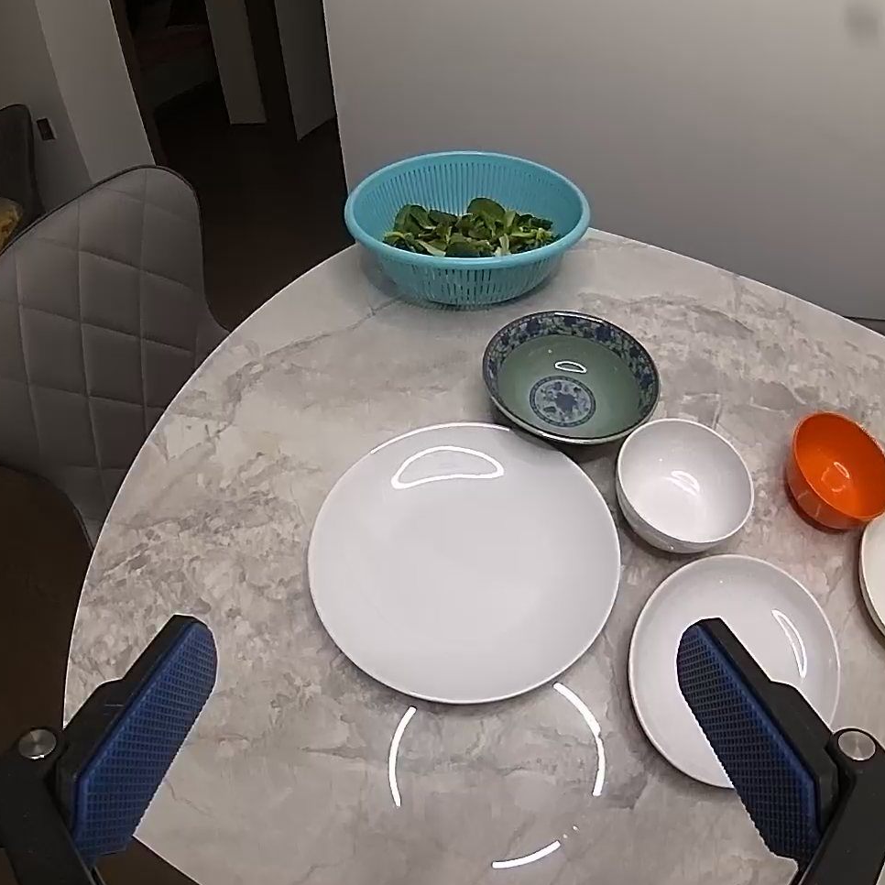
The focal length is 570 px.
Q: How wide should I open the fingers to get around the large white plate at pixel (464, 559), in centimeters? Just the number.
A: 24.8
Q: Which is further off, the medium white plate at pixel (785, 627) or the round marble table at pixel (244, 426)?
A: round marble table
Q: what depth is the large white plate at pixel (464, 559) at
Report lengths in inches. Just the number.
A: 17.2
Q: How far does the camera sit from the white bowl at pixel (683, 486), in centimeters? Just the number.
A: 47.4
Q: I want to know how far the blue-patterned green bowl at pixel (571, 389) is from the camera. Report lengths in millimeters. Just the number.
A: 539
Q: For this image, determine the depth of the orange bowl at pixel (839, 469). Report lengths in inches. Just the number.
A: 18.2
